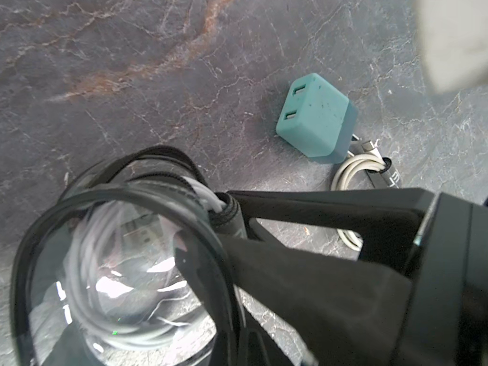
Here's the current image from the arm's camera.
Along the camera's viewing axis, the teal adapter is 200 mm out.
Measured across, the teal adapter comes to 51 mm.
